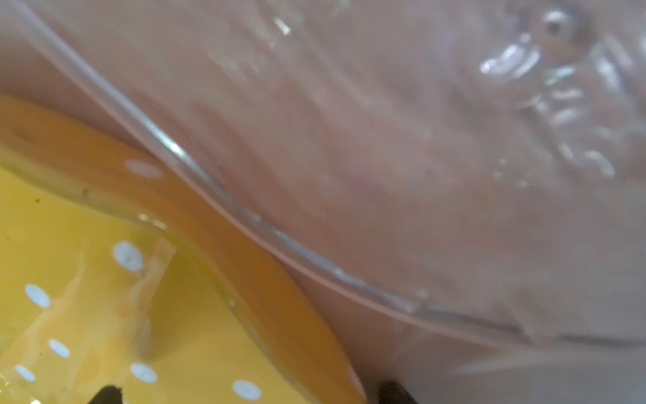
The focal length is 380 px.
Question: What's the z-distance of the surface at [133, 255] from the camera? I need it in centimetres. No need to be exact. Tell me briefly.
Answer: Close to 8 cm.

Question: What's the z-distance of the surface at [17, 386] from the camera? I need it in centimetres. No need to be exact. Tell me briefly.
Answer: Close to 12 cm.

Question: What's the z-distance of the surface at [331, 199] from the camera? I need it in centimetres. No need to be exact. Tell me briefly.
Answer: Close to 7 cm.

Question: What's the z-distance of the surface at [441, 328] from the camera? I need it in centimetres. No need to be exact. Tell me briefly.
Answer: Close to 9 cm.

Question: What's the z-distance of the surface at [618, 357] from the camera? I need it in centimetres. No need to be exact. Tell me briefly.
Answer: Close to 8 cm.

